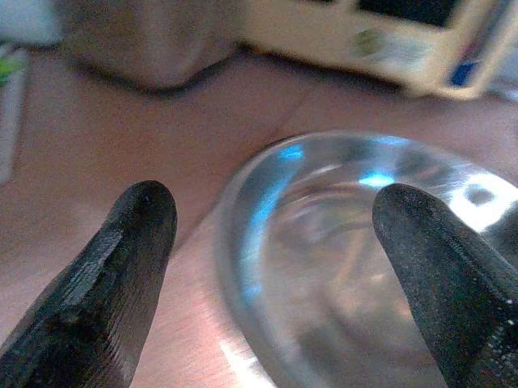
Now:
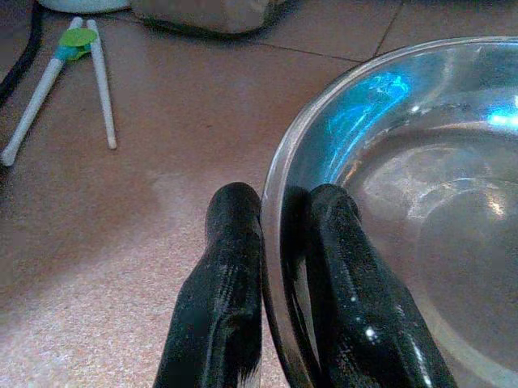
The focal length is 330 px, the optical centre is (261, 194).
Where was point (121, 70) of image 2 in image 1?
[39, 104]
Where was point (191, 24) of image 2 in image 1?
[119, 71]
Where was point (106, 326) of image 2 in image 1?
out of view
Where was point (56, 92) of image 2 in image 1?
out of view
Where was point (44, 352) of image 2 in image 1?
out of view
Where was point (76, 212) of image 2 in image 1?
out of view
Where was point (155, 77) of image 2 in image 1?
[74, 115]
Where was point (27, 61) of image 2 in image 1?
out of view
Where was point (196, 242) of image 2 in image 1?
hidden
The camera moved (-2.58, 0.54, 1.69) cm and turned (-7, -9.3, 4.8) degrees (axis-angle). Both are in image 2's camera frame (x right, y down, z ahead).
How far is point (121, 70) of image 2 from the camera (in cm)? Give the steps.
Same point in image 1: (39, 104)
Lens distortion: small
With the camera's turn undone = (39, 104) rotated by (7, 9.3, -4.8) degrees = (96, 86)
Disparity in x = 96 - 121 = -25 px
Pixels from centre = 96 - 261 = -165 px
Depth = (focal length * move right - pixels from centre * move ahead) / disparity = (330 * (-2.58) - (-165) * 1.69) / (-25) = (-851.4 - (-278.85)) / (-25) = -572.55 / (-25) = 22.9 cm
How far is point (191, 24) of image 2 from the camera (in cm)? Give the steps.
Same point in image 1: (119, 71)
Lens distortion: small
With the camera's turn undone = (119, 71) rotated by (7, 9.3, -4.8) degrees = (162, 42)
Disparity in x = 162 - 191 = -29 px
Pixels from centre = 162 - 261 = -99 px
Depth = (focal length * move right - pixels from centre * move ahead) / disparity = (330 * (-2.58) - (-99) * 1.69) / (-29) = (-851.4 - (-167.31)) / (-29) = -684.09 / (-29) = 23.6 cm
